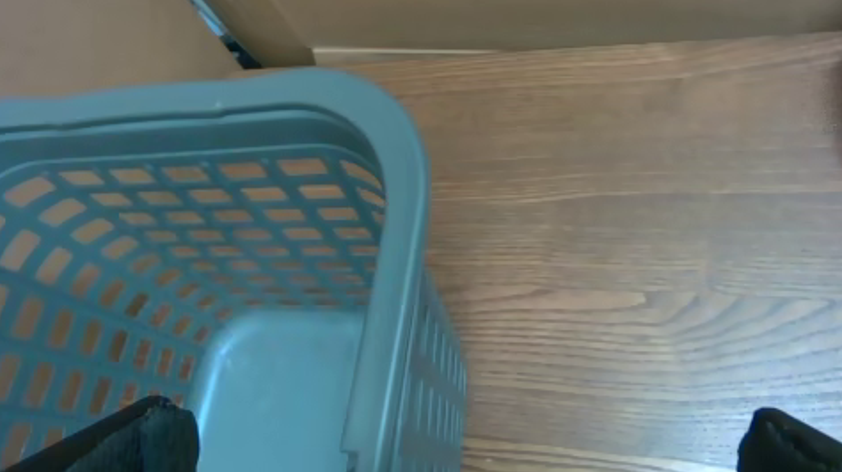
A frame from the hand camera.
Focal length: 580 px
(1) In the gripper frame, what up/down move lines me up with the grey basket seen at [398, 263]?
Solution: 2.8 cm down
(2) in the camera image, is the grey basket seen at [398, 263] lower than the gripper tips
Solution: no
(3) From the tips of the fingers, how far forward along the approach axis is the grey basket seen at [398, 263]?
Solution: 10.6 cm
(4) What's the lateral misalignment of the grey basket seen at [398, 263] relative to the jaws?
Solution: 2.1 cm left
